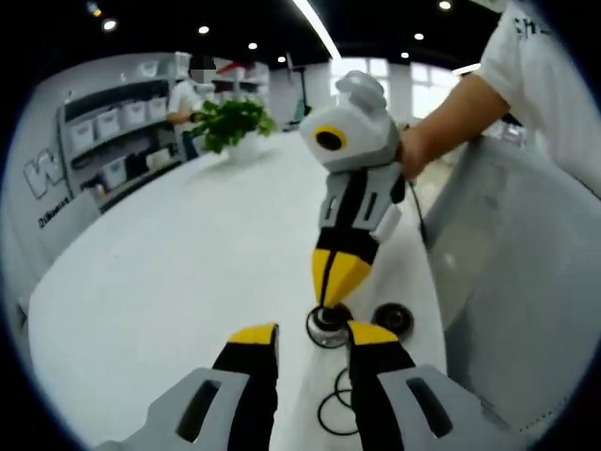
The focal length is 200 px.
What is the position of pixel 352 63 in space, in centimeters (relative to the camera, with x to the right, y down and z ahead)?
(109.7, -408.0, 352.1)

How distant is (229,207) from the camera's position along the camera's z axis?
0.429 m

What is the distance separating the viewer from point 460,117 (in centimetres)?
17.1

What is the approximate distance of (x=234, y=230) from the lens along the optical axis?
0.342m

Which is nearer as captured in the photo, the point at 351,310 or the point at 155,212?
the point at 351,310

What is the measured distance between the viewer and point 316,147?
165 mm

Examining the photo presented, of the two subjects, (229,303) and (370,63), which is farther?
(370,63)

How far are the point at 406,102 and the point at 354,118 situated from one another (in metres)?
5.233

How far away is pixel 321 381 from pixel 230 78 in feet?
12.066

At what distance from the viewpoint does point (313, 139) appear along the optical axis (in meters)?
0.157

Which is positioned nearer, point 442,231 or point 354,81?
point 354,81

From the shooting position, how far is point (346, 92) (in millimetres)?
133

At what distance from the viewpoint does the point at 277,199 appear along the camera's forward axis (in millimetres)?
433

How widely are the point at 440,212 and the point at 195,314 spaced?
1.237ft

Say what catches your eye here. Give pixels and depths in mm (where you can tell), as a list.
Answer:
- person (187,95)
- leafy plant (230,121): 642 mm

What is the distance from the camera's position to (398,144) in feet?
0.565

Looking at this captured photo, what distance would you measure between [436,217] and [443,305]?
14.6 cm

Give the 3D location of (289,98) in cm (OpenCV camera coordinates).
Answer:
(-43.4, -320.2, 406.3)
